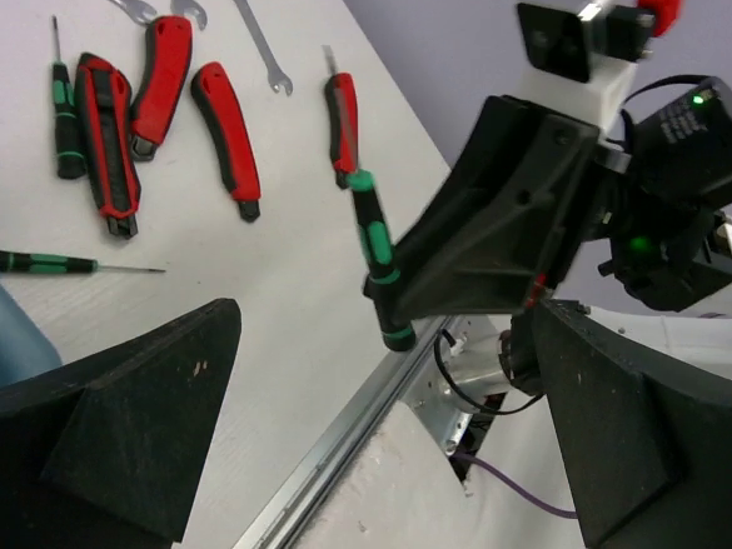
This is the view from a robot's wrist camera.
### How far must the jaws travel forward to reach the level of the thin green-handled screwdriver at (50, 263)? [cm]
11.8 cm

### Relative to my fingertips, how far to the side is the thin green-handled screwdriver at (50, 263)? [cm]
23.0 cm left

